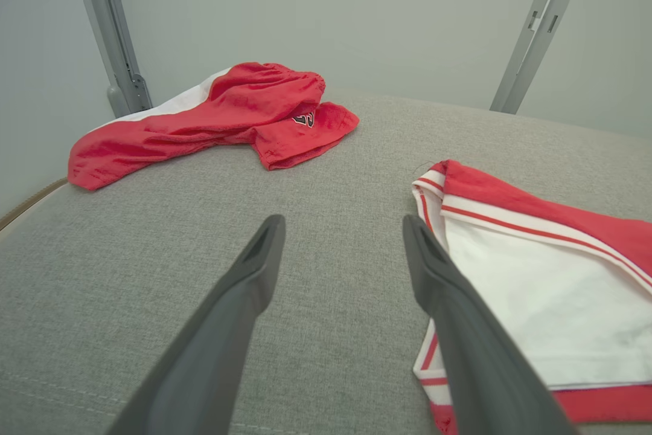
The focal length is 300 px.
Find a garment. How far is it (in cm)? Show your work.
Pixel: (255, 106)
Edges: (83, 136), (342, 106)
Span in the image = √((342 − 83)² + (136 − 106)²) = 261 px
True span ≈ 27.7 cm
Distance from the camera = focal length × true span ÷ span in the image = 300 × 27.7 ÷ 261 = 31.8 cm
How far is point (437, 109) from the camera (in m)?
0.436
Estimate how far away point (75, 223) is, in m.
0.222
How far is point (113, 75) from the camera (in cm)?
69.9
